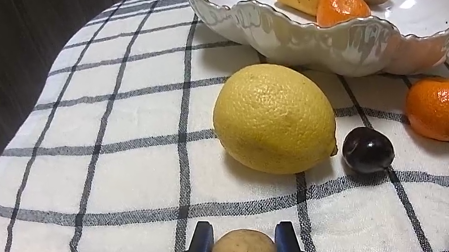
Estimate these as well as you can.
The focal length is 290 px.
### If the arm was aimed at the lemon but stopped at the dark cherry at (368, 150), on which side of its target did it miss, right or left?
right

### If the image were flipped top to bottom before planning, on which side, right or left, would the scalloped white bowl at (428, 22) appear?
right

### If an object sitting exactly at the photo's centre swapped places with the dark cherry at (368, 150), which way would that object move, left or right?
right

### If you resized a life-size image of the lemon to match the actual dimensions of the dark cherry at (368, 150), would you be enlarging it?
no

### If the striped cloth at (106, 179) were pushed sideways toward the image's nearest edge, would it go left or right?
left

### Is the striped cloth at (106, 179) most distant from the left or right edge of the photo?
right

